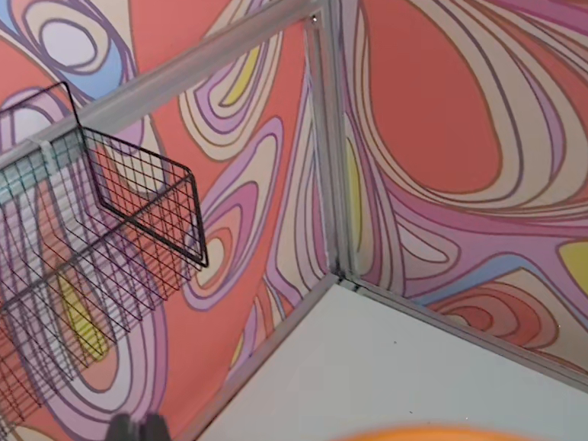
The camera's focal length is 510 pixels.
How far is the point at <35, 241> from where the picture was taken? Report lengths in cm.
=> about 48.4 centimeters
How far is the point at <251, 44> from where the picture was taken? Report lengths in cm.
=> about 62.2 centimeters
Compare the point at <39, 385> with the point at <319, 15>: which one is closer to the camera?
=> the point at <39, 385>
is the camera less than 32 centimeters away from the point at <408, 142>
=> no
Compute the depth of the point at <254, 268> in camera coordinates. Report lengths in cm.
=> about 80.1 centimeters
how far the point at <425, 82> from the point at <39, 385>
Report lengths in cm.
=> about 58.6 centimeters
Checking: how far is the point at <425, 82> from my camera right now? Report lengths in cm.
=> about 72.2 centimeters
